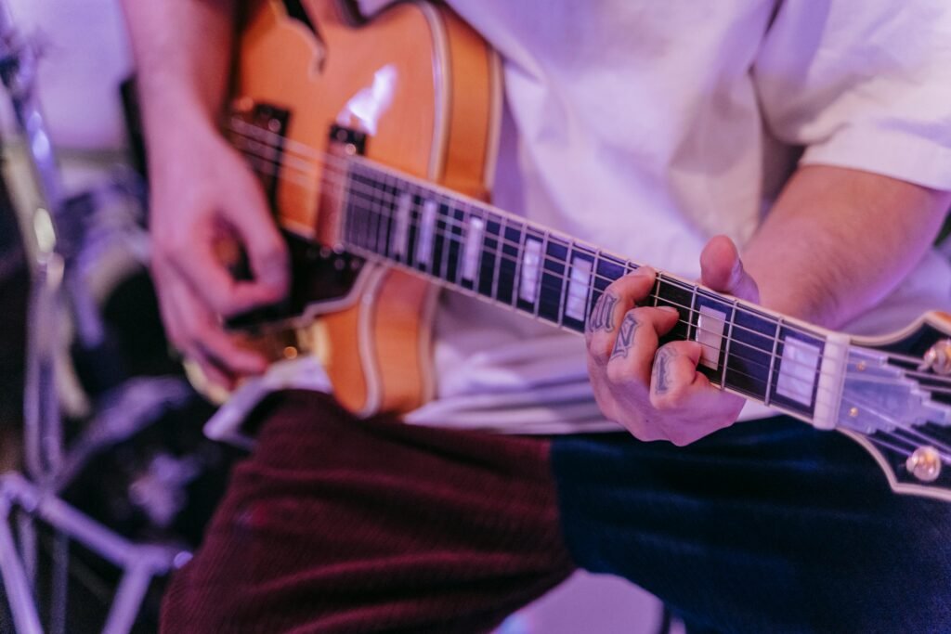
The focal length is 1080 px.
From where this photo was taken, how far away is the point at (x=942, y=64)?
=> about 591 mm
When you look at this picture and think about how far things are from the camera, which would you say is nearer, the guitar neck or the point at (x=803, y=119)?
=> the guitar neck
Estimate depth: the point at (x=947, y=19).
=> about 583 mm
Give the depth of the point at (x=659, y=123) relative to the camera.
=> about 654 mm
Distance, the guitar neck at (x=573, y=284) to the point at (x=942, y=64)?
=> about 237 mm
